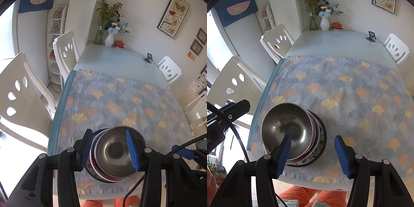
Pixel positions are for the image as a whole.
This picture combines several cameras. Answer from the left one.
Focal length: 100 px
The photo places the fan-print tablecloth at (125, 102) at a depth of 44.4 cm.
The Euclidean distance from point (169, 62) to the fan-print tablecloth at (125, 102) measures 85.7 cm.
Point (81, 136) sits 30.2 cm from the camera.
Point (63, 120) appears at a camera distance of 32.0 cm.
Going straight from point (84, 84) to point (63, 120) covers 20.7 cm.
